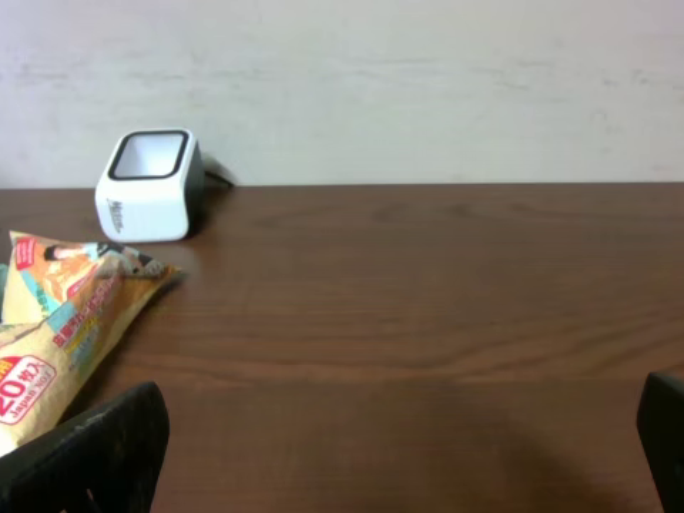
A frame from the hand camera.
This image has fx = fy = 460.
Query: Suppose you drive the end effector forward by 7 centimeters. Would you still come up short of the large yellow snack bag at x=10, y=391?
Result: Yes.
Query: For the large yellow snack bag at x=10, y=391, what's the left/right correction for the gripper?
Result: 21.4 centimeters left.
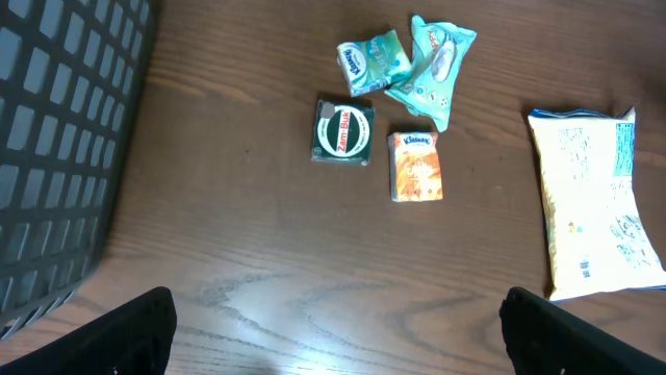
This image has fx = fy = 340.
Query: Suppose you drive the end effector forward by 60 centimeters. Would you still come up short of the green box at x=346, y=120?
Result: No.
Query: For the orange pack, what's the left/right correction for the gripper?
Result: 8.3 centimeters right.
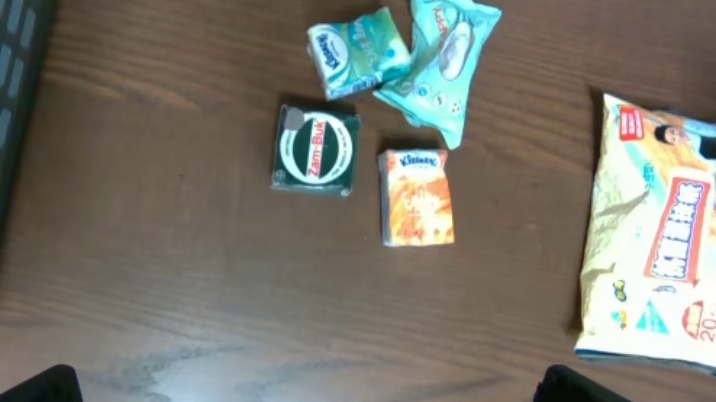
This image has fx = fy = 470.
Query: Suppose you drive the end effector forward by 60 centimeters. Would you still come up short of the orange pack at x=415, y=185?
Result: No.
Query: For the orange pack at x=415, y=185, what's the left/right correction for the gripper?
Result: 8.3 centimeters right.
